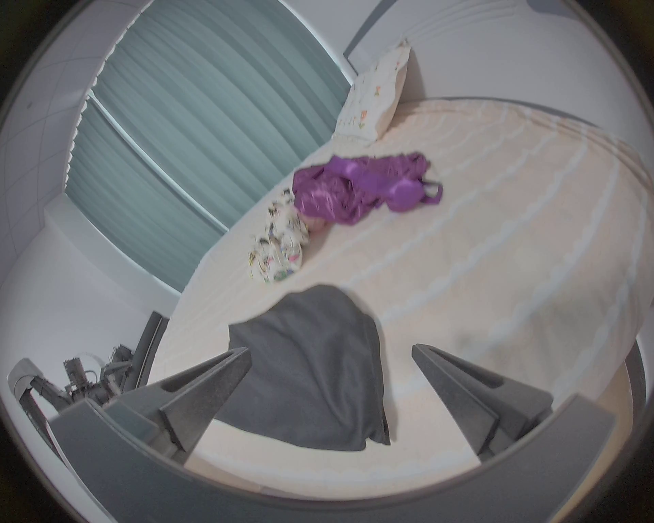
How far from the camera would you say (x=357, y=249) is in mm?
292

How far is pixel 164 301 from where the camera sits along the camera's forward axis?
1975mm

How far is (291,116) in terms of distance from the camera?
3.878 feet

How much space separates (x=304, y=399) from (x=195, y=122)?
1.93 metres

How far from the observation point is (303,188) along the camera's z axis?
34.5cm

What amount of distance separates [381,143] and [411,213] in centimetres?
40.6

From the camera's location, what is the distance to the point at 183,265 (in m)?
1.96

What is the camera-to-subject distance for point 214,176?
54.59 inches

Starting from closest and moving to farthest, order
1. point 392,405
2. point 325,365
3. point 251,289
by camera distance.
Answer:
point 392,405 < point 325,365 < point 251,289

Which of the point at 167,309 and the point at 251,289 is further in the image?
the point at 167,309

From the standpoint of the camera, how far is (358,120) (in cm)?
62.1

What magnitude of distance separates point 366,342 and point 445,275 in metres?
0.12

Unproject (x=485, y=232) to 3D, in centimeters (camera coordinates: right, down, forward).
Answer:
(19.0, -3.6, 16.5)

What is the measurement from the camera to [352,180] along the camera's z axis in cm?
30.9

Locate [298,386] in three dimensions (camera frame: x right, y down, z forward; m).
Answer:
(-0.032, 0.142, 0.176)

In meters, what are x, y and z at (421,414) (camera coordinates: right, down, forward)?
(0.083, 0.133, 0.112)

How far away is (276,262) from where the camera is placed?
35.1 cm

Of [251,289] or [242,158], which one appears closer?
[251,289]

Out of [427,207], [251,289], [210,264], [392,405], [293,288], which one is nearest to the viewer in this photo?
[392,405]

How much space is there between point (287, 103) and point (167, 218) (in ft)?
5.62

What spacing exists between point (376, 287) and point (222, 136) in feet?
5.71

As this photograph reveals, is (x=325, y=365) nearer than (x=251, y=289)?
Yes

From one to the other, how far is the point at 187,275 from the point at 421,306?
2.81 metres
